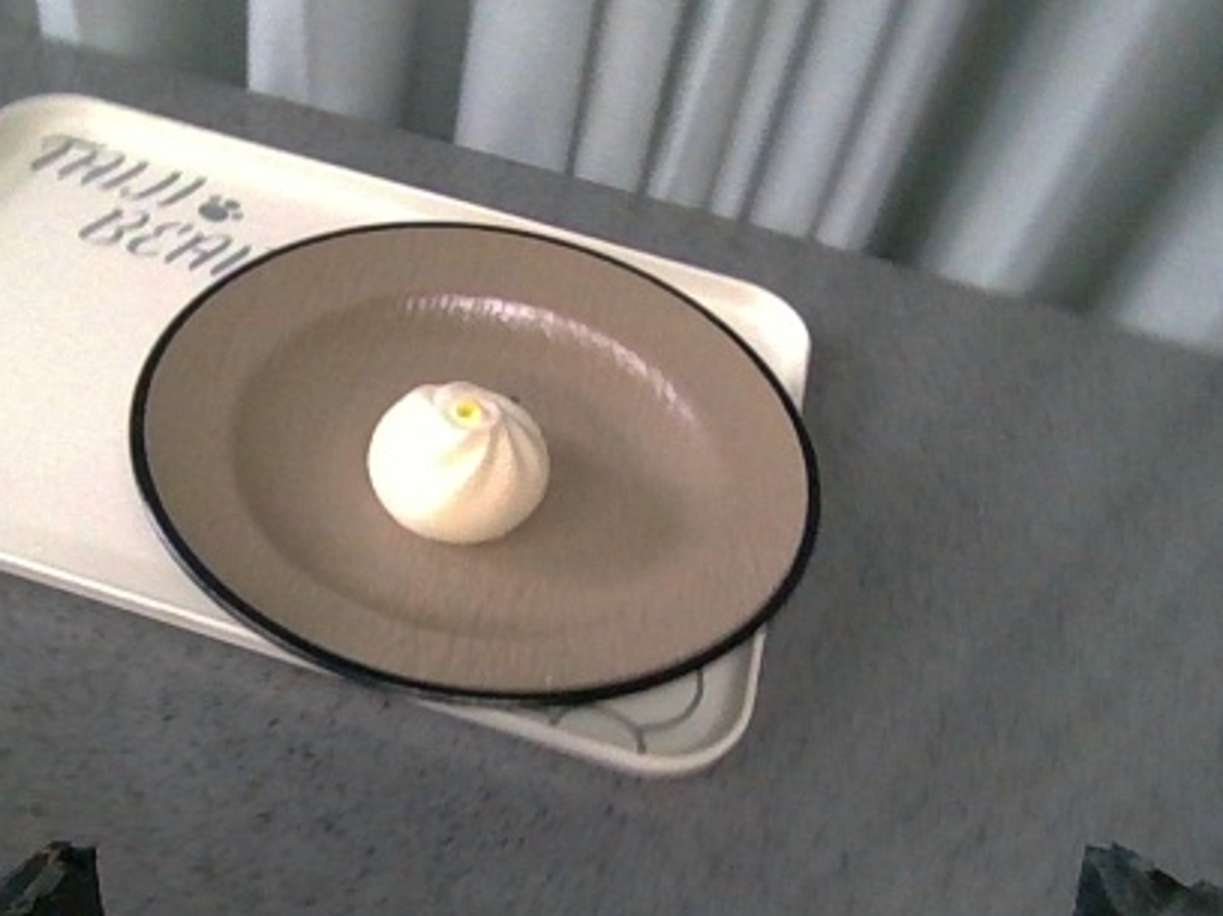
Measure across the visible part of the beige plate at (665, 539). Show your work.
Real size ≈ 21.6 cm
Opposite edges: (134, 420), (814, 505)
Size in pixels = sqrt((814 - 134)^2 + (505 - 420)^2) = 685 px
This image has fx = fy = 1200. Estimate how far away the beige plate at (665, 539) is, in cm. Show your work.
Depth = focal length * real size / size in pixels = 1200 * 21.6 / 685 = 37.8 cm
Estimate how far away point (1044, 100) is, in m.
0.513
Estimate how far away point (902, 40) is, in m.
0.498
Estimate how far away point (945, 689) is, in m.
0.407
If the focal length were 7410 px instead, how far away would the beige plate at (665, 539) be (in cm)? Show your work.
Depth = focal length * real size / size in pixels = 7410 * 21.6 / 685 = 233.7 cm
